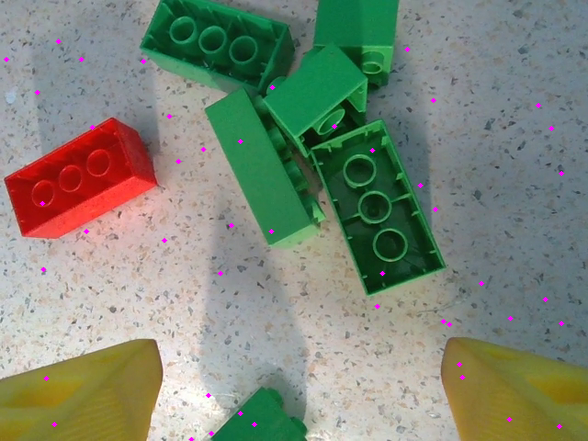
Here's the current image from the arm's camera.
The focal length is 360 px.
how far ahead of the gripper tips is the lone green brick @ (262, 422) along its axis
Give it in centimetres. The lone green brick @ (262, 422): 2.6 centimeters.
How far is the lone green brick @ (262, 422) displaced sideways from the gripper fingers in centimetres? Close to 1.5 centimeters to the left.
